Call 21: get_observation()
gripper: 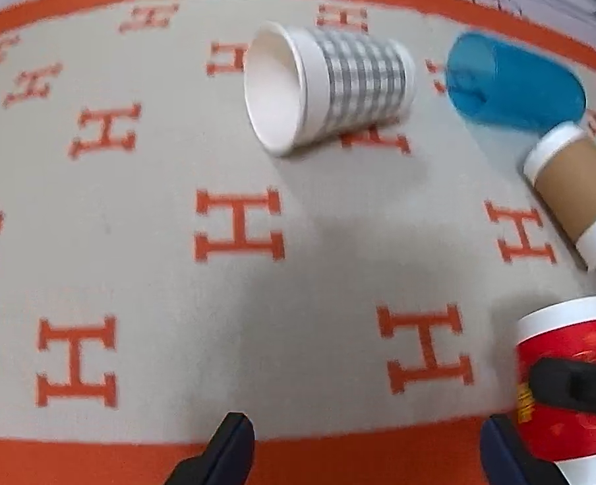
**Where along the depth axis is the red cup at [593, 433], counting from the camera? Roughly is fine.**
About 106mm from the camera.

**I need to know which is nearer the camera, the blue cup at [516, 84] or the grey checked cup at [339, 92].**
the grey checked cup

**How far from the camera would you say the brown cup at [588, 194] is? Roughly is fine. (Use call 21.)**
Approximately 196mm.

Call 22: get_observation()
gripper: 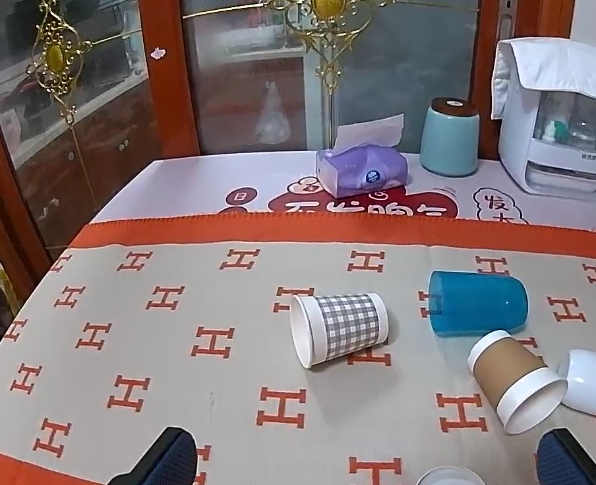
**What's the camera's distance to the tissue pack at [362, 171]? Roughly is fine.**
That's 664mm.

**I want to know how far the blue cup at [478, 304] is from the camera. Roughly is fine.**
Looks like 385mm.

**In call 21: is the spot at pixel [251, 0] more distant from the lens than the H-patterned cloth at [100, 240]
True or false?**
True

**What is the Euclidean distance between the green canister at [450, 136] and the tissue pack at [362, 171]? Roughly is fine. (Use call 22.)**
Somewhere around 182mm.

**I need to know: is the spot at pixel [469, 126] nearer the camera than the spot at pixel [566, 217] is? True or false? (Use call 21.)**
False

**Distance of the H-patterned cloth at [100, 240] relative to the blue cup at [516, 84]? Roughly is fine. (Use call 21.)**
~279mm

